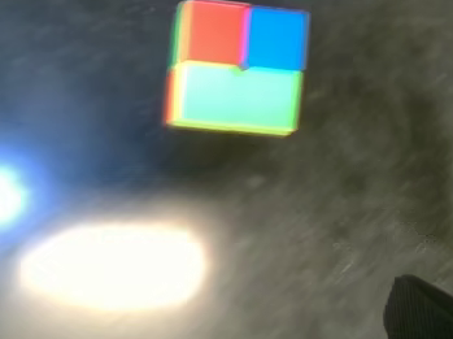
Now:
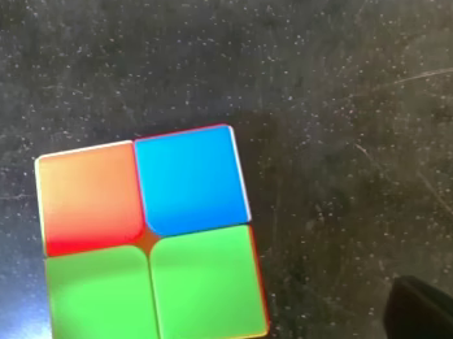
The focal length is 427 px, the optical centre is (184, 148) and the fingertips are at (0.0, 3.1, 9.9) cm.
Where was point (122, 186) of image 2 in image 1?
[236, 30]
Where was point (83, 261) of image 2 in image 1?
[205, 67]
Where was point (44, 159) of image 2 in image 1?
out of view
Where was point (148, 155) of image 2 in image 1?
[256, 16]
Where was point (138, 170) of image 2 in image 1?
[248, 24]
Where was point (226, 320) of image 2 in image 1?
[270, 118]
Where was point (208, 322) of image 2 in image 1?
[261, 116]
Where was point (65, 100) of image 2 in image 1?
out of view
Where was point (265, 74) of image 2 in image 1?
out of view
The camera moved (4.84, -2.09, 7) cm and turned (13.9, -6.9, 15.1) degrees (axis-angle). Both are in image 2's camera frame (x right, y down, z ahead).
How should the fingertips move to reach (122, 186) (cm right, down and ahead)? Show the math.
Match in image 1: (236, 30)
Lens distortion: small
Without the rotation = (236, 30) rotated by (-13.9, 6.9, -15.1) degrees = (267, 118)
Parallax in x = 267 - 122 = 145 px
Pixels from centre = 267 - 184 = 83 px
Depth = (focal length * move right - pixels from centre * move ahead) / parallax = (427 * 4.84 - 83 * 7) / 145 = (2066.68 - 581) / 145 = 1485.68 / 145 = 10.2 cm
Right of the camera = (x - centre x) * depth / focal length = (122 - 184) * 10.2 / 427 = -1.5 cm
Down from the camera = (y - centre y) * depth / focal length = (186 - 148) * 10.2 / 427 = 0.9 cm
From the fingertips = (right, down, depth) - fingertips = (-1.5, 0.9, 10.2) - (0.0, 3.1, 9.9) = (-1.5, -2.2, 0.3) cm
Between the fingers? maybe
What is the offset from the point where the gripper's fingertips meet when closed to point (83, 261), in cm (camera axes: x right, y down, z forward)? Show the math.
Match in image 1: (205, 67)
Lens distortion: small
Without the rotation = (205, 67) rotated by (-13.9, 6.9, -15.1) degrees = (248, 161)
Parallax in x = 248 - 83 = 165 px
Pixels from centre = 248 - 184 = 64 px
Depth = (focal length * move right - pixels from centre * move ahead) / parallax = (427 * 4.84 - 64 * 7) / 165 = (2066.68 - 448) / 165 = 1618.68 / 165 = 9.8 cm
Right of the camera = (x - centre x) * depth / focal length = (83 - 184) * 9.8 / 427 = -2.3 cm
Down from the camera = (y - centre y) * depth / focal length = (261 - 148) * 9.8 / 427 = 2.6 cm
From the fingertips = (right, down, depth) - fingertips = (-2.3, 2.6, 9.8) - (0.0, 3.1, 9.9) = (-2.3, -0.5, -0.1) cm
Between the fingers? maybe
